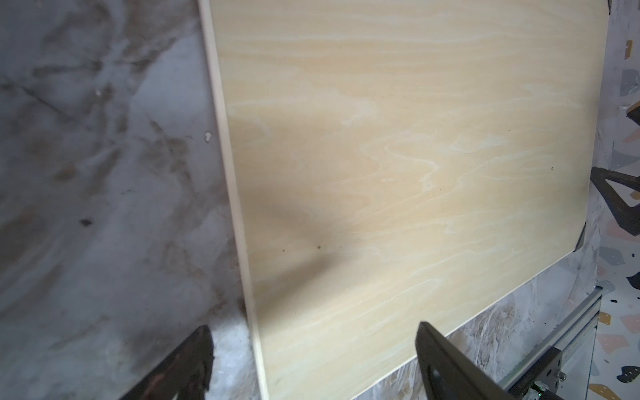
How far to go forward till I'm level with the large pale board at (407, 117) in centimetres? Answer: 8.0 cm
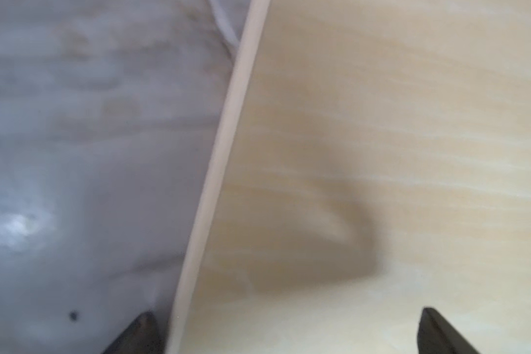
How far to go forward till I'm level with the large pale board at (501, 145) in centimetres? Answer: 4.3 cm
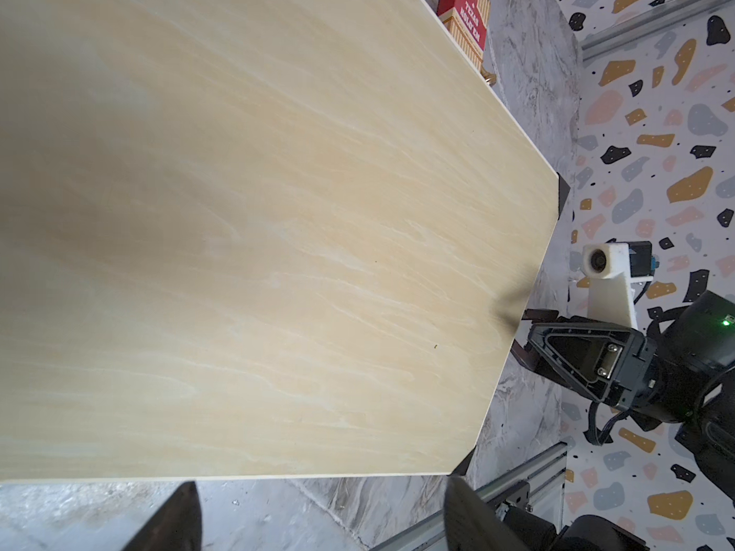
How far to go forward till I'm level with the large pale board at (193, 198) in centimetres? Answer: 7.5 cm
